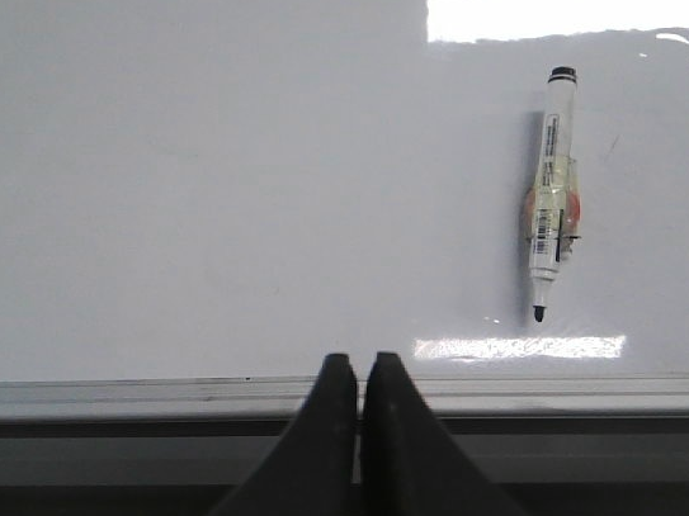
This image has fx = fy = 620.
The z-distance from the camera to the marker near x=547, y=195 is 32.4 cm.
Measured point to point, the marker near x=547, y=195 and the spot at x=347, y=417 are 26.2 cm apart.
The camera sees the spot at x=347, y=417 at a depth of 9.1 cm.
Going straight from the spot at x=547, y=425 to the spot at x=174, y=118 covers 26.6 cm.
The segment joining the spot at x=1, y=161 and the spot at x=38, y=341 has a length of 10.6 cm.
